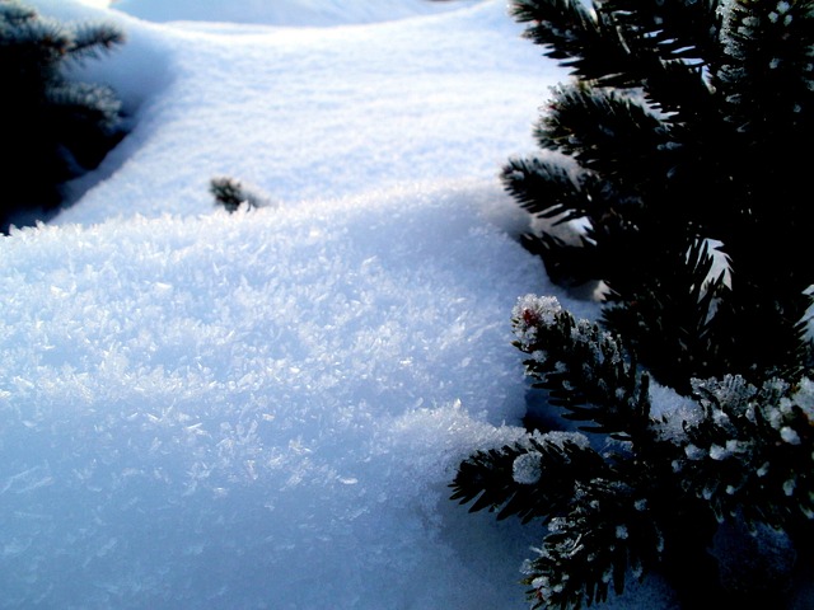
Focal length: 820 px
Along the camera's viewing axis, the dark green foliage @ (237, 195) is seventy-five centimetres out.
